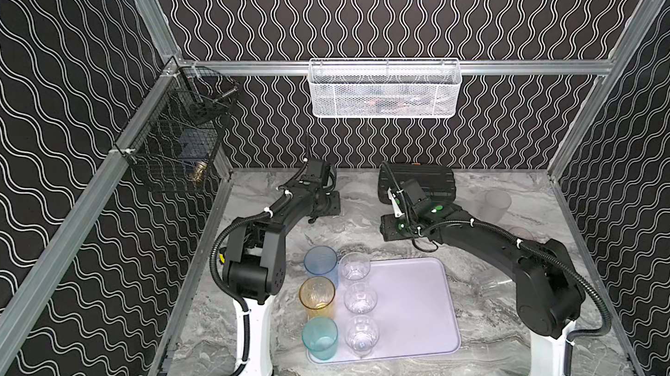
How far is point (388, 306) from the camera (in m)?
0.907
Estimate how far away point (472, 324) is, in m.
0.886
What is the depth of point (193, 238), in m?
1.063
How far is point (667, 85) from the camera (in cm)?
77.7
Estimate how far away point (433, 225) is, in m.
0.664
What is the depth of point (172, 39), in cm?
89.1
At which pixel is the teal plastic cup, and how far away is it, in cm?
(320, 336), 85.3 cm
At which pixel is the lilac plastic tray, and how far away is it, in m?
(415, 315), 0.896 m
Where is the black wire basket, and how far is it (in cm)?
(173, 140), 95.2 cm
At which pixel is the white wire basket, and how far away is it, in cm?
(345, 87), 129.8 cm
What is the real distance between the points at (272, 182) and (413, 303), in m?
0.631
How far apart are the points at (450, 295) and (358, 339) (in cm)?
27.0
